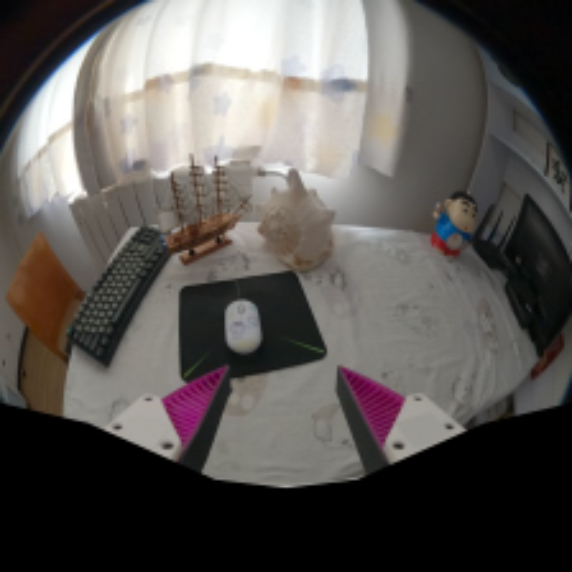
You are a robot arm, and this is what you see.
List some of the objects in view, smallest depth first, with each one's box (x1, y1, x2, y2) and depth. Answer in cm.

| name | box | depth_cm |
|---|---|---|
| black keyboard | [66, 227, 171, 365] | 32.7 |
| white computer mouse | [225, 299, 263, 355] | 34.0 |
| black mouse pad | [179, 271, 327, 380] | 39.7 |
| wooden model ship | [166, 156, 250, 263] | 44.0 |
| large conch shell | [258, 169, 335, 271] | 45.0 |
| cartoon boy figurine | [432, 192, 478, 258] | 49.9 |
| white radiator | [69, 166, 253, 271] | 63.3 |

